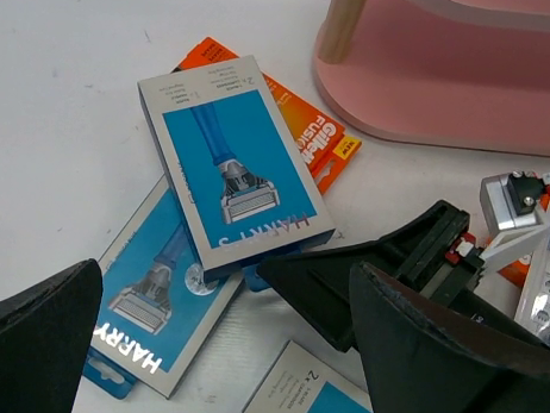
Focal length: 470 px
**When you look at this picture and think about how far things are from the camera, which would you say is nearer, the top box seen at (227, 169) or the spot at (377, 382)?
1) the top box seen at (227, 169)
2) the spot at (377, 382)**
2

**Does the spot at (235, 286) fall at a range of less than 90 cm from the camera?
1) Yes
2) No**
1

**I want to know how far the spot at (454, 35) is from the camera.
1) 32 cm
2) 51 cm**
2

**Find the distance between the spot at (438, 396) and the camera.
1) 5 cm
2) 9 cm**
2

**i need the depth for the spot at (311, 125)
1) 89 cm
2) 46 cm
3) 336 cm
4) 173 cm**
2

